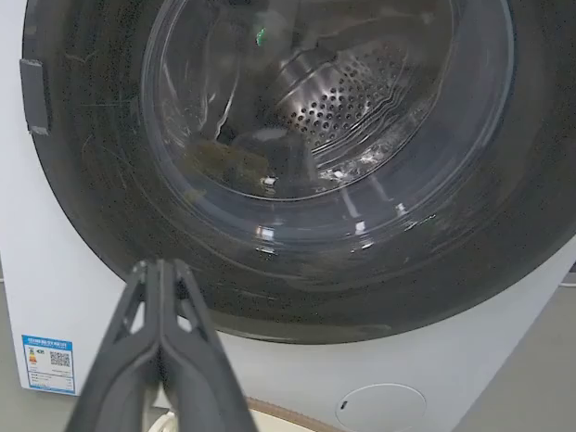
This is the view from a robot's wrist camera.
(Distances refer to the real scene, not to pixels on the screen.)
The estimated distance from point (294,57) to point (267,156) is 9.7 cm.
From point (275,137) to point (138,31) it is 16.7 cm.
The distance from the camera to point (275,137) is 47.0 cm.
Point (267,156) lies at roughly 47.6 cm from the camera.
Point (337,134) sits 47.5 cm from the camera.
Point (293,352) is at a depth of 57.1 cm.
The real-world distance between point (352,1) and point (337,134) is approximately 11.9 cm.
